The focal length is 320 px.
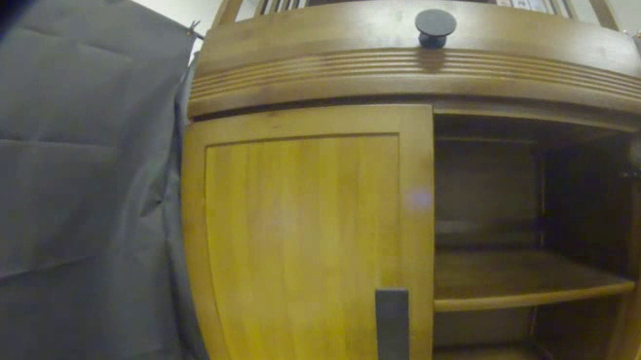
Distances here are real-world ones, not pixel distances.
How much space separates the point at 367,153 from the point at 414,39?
6.38 inches

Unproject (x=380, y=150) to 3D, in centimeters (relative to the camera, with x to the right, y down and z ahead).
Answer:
(5.9, -3.4, 30.5)

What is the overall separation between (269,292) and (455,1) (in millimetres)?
450

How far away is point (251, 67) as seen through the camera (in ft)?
1.16

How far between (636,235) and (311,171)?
0.42 meters

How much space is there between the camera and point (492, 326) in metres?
0.59

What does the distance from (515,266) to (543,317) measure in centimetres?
29.3

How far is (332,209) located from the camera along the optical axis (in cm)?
31.0

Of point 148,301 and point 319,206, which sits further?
point 148,301

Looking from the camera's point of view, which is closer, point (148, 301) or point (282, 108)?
point (282, 108)

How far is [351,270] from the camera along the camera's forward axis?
0.987 feet

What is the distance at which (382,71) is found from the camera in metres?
0.32

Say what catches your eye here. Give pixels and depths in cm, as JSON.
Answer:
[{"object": "wooden shoe cabinet", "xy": [417, 60], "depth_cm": 30.8}, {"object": "shelf", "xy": [524, 281], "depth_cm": 31.5}, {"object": "black vertical handle", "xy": [392, 342], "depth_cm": 25.6}, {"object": "round black knob", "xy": [435, 25], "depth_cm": 26.8}]

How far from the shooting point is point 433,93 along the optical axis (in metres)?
0.30

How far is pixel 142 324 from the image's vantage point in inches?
34.61

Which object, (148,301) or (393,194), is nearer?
(393,194)

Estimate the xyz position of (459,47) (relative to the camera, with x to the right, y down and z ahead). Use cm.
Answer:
(14.3, -17.7, 29.8)

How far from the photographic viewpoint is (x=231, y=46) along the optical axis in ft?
1.20
